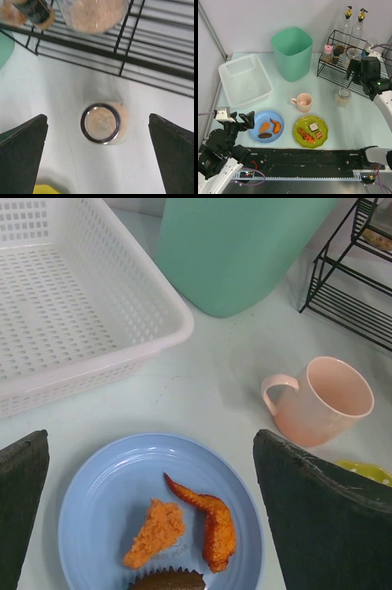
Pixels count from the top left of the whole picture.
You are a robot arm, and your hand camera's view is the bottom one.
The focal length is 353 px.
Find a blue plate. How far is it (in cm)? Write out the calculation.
Location: (107, 509)
Endpoints: (60, 511), (257, 511)
Apparent size = 257 - 60 = 197 px
Real size ≈ 19.7 cm
Distance = focal length · real size / apparent size = 353 · 19.7 / 197 = 35.3 cm
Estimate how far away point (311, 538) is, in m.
0.10
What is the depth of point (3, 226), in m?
0.50
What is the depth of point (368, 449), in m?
0.48
